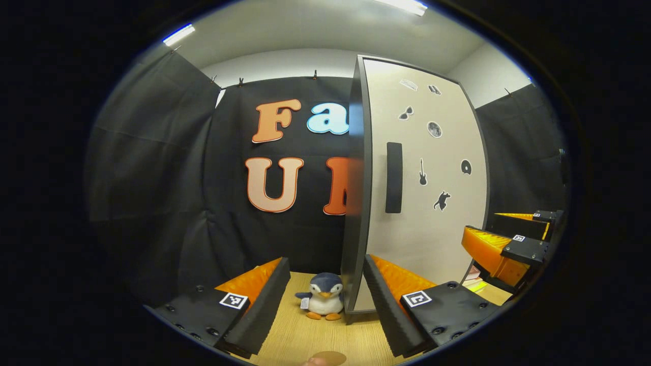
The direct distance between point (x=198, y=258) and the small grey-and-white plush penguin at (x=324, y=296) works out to 694 millimetres.
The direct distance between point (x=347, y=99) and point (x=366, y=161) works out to 746 millimetres.
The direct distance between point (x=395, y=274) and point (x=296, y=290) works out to 666 millimetres.
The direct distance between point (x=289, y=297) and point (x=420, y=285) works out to 644 millimetres.
